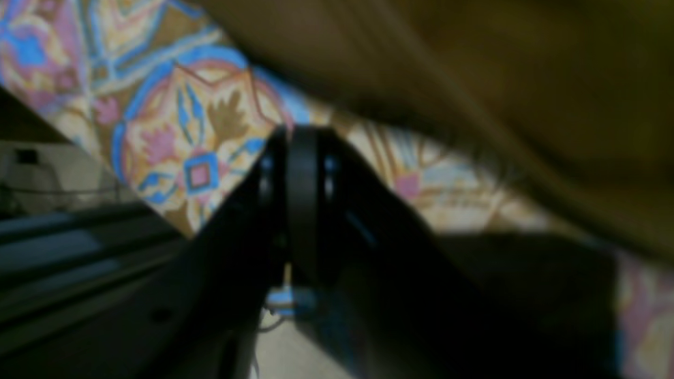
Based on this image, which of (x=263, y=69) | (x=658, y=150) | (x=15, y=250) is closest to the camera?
(x=658, y=150)

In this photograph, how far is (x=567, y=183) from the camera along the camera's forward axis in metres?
0.096

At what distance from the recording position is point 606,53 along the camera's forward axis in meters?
0.090

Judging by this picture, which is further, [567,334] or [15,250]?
[15,250]

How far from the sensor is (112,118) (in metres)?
0.140

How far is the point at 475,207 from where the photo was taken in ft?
0.337

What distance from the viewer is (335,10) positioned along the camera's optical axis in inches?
4.27

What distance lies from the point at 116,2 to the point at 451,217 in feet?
0.468

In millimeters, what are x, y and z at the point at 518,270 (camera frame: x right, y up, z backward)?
(47, -21, -101)

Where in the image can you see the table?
[194, 142]

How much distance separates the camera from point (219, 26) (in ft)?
0.397

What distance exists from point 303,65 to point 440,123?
0.044 metres

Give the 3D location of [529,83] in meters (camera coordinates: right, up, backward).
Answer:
(0.048, 0.026, -0.096)

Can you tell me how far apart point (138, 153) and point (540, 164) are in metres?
0.133

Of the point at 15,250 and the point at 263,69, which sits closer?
the point at 263,69

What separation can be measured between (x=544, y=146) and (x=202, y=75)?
0.106 m

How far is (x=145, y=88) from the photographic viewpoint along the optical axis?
0.438 ft

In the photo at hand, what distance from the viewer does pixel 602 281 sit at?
0.096 meters

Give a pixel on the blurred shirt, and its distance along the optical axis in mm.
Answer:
[486, 39], 98 mm
